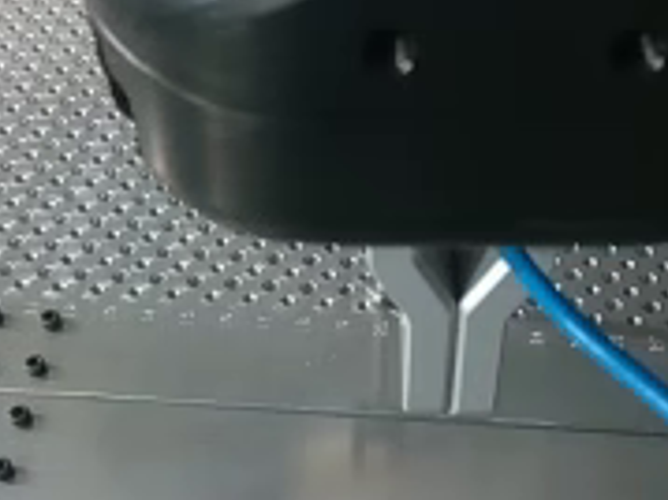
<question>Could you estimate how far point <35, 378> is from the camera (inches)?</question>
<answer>21.8 inches</answer>
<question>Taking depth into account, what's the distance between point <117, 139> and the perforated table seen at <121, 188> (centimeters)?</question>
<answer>4.3 centimeters</answer>
